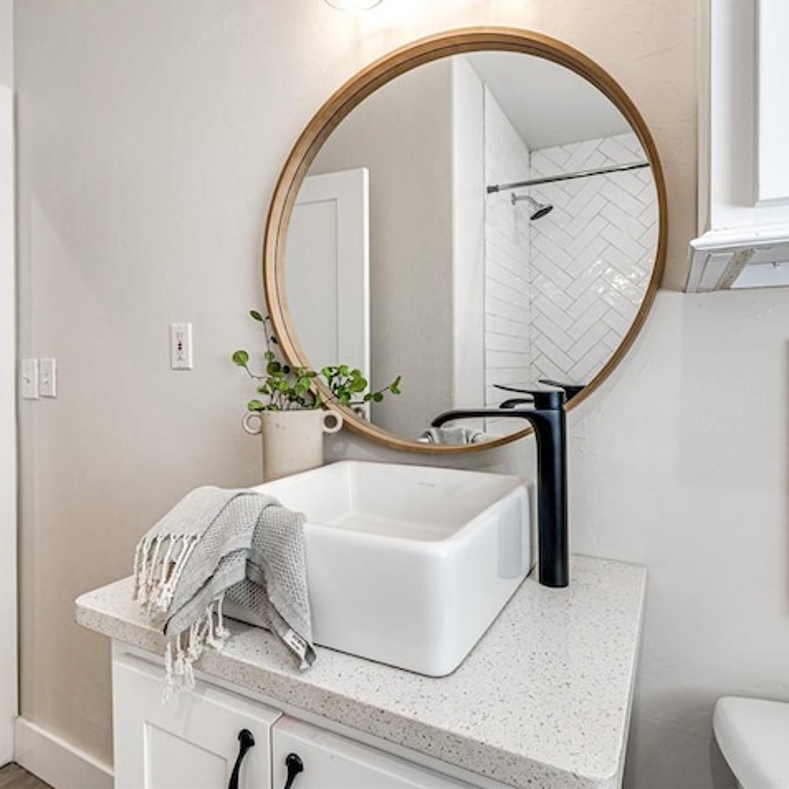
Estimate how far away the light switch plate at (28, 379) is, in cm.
169.0
